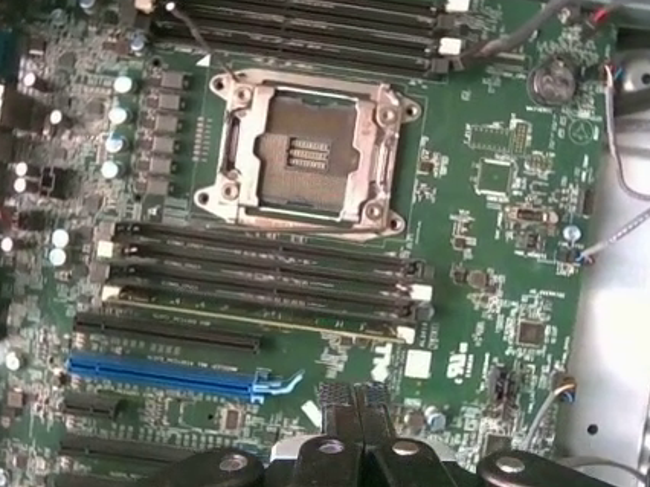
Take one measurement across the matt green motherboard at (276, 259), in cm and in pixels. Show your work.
Real span ~ 28.8 cm
Opposite edges: (2, 233), (579, 289)
Span in the image = sqrt((579 - 2)**2 + (289 - 233)**2) = 580 px
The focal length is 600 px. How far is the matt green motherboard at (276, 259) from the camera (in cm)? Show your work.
Distance from the camera = focal length * real span / span in the image = 600 * 28.8 / 580 = 29.8 cm
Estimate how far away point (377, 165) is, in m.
0.292
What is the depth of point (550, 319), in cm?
29.9
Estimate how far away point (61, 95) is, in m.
0.295
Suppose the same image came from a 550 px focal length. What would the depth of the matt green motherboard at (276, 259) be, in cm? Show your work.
Distance from the camera = focal length * real span / span in the image = 550 * 28.8 / 580 = 27.3 cm
